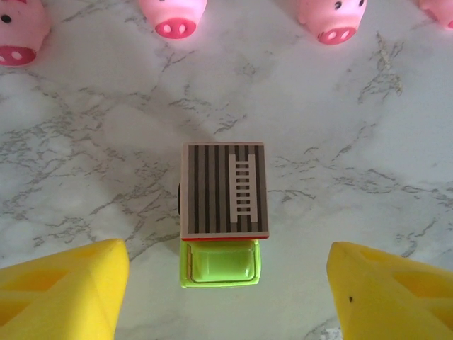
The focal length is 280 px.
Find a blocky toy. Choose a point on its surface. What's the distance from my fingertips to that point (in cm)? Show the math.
Where the fingertips would meet: pixel (228, 255), depth: about 9.5 cm
Blocky toy: pixel (222, 193), depth: about 8.1 cm
Ahead = object depth - fingertip depth = 8.1 - 9.5 = -1.4 cm
Right of the fingertips: about -0.2 cm
Down from the fingertips: about -2.3 cm
Total distance = sqrt(ahead^2 + right^2 + down^2) = sqrt((-1.4)^2 + (-0.2)^2 + (-2.3)^2) = 2.7 cm
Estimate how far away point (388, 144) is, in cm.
12.9
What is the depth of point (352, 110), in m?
0.131
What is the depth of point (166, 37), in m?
0.126
